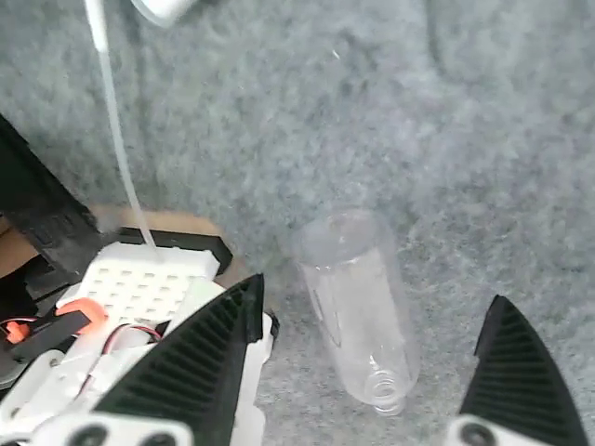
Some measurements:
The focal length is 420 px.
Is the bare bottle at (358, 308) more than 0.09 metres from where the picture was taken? yes
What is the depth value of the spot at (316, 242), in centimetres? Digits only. 19.8
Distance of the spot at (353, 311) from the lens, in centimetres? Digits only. 19.4
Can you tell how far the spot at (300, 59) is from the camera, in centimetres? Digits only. 15.9
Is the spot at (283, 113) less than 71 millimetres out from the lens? no
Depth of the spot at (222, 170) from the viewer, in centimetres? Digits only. 18.5
